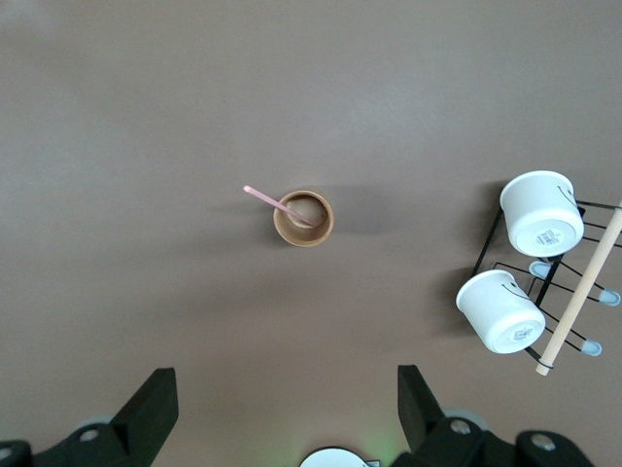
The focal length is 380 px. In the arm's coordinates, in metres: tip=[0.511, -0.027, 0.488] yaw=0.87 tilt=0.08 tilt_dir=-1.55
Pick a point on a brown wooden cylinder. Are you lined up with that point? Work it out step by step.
Brown wooden cylinder: at (303, 219)
Spot straight below the gripper: (319, 227)
Offset right in the image ≈ -0.027 m
Offset up in the image ≈ 0.010 m
Image right, in the arm's axes = (cos(yaw), sin(yaw)) = (cos(0.87), sin(0.87)) = (0.645, 0.764)
Image up, in the arm's axes = (-sin(yaw), cos(yaw)) = (-0.764, 0.645)
Move = offset right * image right + offset up * image up = -0.027 * (0.645, 0.764) + 0.010 * (-0.764, 0.645) = (-0.025, -0.014) m
New position = tip + move = (0.511, -0.027) + (-0.025, -0.014) = (0.486, -0.041) m
Distance to move = sqrt((-0.025)^2 + (-0.014)^2) = 0.029 m
Lined up (within 0.02 m)? 0.029 >= 0.02, so no
